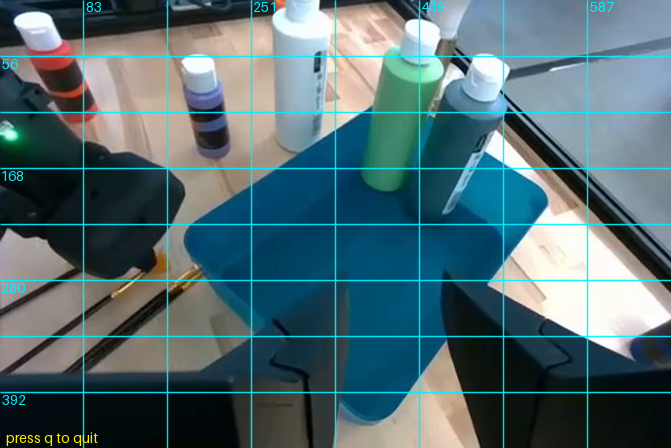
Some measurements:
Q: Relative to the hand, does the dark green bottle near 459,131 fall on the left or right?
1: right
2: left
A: 1
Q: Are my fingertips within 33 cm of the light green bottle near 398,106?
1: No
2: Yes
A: 2
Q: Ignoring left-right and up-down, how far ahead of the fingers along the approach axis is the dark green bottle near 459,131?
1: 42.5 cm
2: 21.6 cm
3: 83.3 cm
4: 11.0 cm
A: 2
